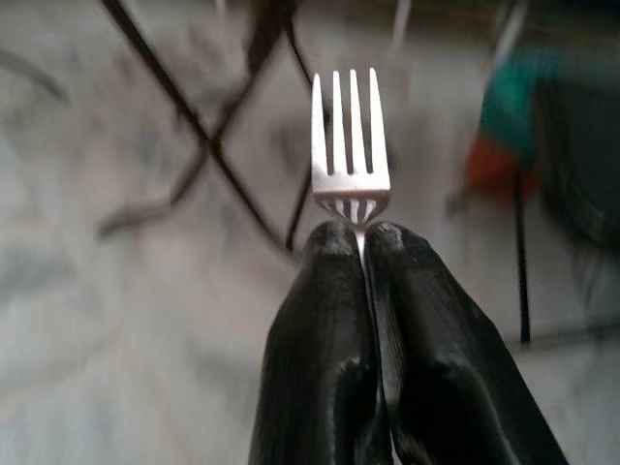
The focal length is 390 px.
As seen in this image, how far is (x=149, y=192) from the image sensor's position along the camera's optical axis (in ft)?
3.112

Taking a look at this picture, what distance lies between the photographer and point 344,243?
80mm

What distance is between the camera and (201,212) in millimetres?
919

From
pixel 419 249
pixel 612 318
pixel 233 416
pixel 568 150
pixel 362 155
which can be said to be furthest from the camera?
pixel 612 318

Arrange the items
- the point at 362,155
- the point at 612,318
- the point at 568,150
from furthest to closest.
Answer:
1. the point at 612,318
2. the point at 568,150
3. the point at 362,155

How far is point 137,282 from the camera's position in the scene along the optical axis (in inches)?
32.16

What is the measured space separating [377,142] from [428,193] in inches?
35.83

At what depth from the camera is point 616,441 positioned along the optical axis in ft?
2.473

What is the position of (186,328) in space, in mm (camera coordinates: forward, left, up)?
(772, 241, -202)

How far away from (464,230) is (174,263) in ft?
2.170

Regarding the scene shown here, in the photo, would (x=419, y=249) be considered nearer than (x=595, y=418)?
Yes

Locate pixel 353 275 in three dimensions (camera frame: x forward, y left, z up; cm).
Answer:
(6.9, -0.8, -0.9)

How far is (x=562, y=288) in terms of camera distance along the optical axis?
0.864 metres

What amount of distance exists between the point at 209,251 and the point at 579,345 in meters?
0.815

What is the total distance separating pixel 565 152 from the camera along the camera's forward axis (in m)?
0.467

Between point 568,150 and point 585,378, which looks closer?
point 568,150

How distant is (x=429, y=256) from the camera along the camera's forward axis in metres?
0.073

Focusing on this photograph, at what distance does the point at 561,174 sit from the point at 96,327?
2.701 feet

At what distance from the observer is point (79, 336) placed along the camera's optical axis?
2.496 ft

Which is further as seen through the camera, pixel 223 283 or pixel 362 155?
pixel 223 283

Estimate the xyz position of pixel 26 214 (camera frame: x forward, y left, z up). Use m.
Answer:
(0.890, 0.643, 0.027)

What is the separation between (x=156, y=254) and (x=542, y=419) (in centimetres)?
87.5

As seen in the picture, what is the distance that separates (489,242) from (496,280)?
0.320 ft
